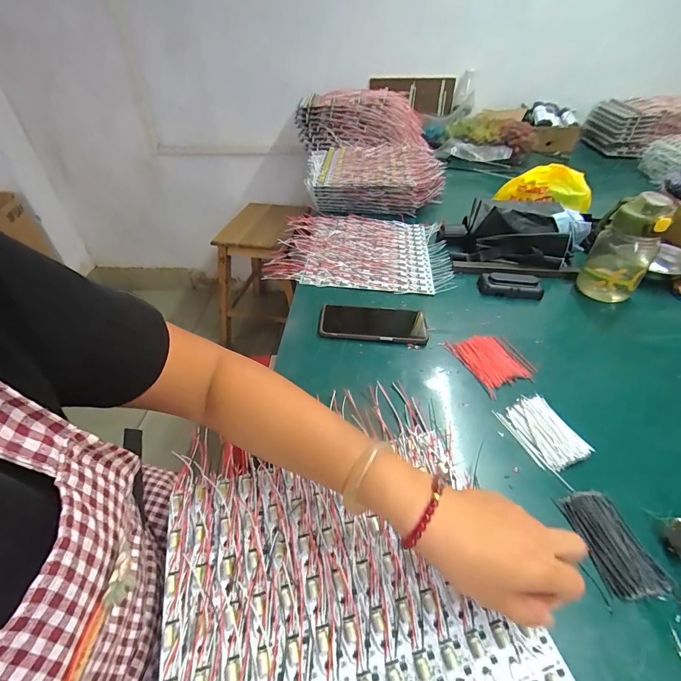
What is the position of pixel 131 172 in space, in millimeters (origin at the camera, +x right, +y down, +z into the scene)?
(-918, -741, 1592)

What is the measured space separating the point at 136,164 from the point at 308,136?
2.903ft

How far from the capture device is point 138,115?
141.7cm

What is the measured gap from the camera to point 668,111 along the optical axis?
1.017m

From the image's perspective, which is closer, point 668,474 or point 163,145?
point 668,474

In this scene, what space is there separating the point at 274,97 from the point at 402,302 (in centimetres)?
94.3

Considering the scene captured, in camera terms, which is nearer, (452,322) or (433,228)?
(452,322)

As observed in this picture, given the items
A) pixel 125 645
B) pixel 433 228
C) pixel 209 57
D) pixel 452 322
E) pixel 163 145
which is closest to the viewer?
pixel 125 645

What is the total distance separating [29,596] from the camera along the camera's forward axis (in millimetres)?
154

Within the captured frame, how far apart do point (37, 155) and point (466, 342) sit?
6.514ft

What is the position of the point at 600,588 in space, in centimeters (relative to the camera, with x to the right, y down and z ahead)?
(22.4, 21.3, 31.1)

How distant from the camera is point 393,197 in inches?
34.09

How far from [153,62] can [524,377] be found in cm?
156.7

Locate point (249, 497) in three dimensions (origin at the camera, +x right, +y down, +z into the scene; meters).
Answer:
(-0.090, 0.155, 0.358)

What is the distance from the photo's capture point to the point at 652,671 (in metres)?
0.273

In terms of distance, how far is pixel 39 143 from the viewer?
1532 millimetres

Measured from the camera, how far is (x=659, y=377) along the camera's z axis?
0.490 m

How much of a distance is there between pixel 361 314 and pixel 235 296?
1.430 m

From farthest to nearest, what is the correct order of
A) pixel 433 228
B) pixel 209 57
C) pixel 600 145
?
1. pixel 209 57
2. pixel 600 145
3. pixel 433 228

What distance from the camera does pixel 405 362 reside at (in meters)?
0.516

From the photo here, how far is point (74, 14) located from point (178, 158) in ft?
1.625

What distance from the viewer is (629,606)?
0.301 meters

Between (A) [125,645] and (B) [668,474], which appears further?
(B) [668,474]
